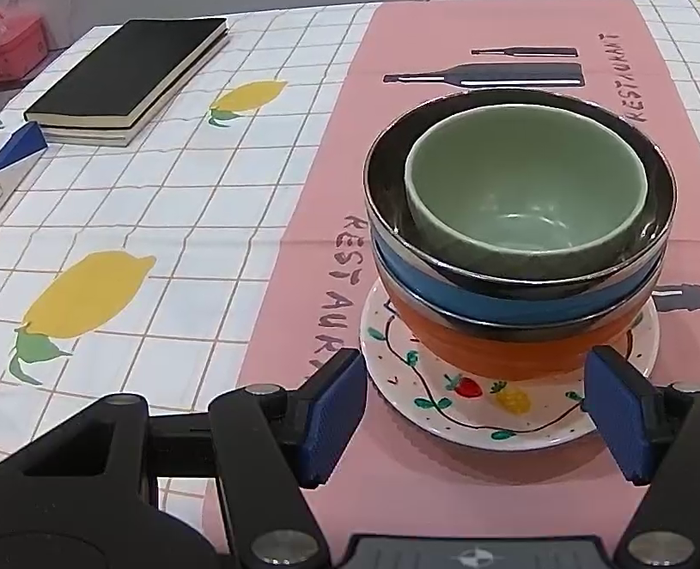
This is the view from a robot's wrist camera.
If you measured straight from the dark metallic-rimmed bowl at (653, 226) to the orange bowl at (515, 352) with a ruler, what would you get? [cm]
The estimated distance from the orange bowl at (515, 352) to the dark metallic-rimmed bowl at (653, 226) is 6.9 cm.

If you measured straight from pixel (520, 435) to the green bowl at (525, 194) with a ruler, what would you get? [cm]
The estimated distance from the green bowl at (525, 194) to pixel (520, 435) is 10.6 cm.

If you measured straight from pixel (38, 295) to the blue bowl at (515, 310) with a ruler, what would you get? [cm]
The estimated distance from the blue bowl at (515, 310) to pixel (38, 295) is 34.4 cm.

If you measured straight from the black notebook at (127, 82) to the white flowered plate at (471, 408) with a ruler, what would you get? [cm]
The estimated distance from the white flowered plate at (471, 408) to the black notebook at (127, 82) is 46.9 cm.

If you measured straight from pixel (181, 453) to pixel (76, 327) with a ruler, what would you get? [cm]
The estimated distance from pixel (76, 327) to pixel (181, 453) is 32.9 cm.

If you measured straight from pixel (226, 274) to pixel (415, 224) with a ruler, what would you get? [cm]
The estimated distance from pixel (415, 224) to pixel (226, 274) is 19.7 cm.

